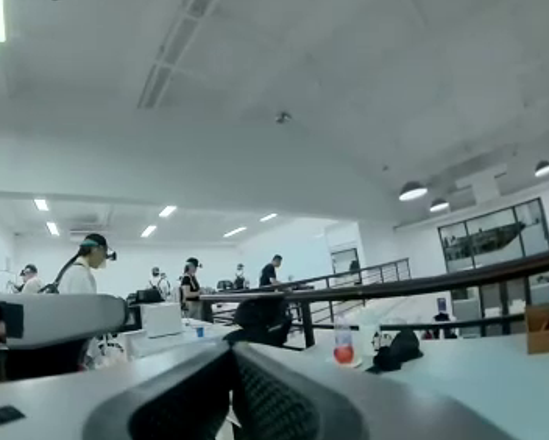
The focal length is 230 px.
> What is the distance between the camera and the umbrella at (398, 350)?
830 millimeters
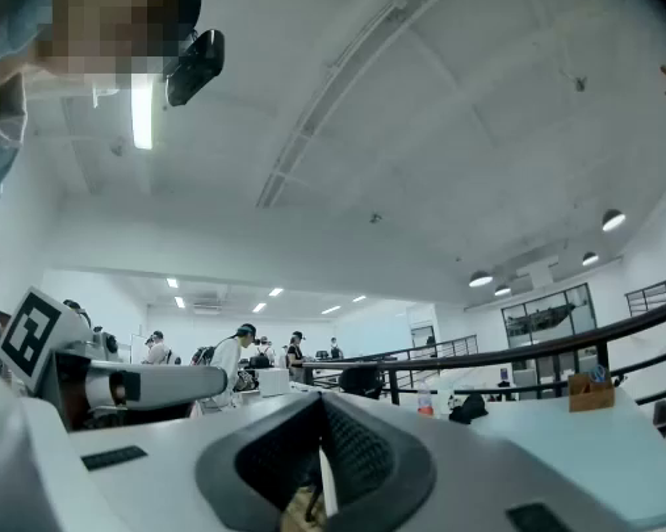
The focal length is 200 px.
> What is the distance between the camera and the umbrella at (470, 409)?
716 millimeters
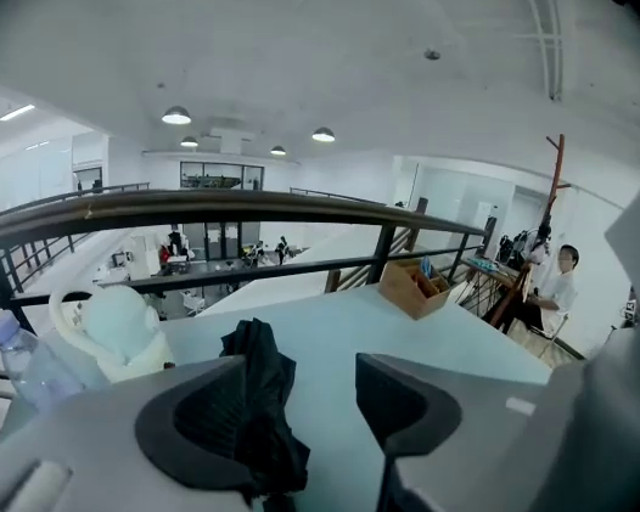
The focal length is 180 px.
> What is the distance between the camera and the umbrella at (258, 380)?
216 millimeters
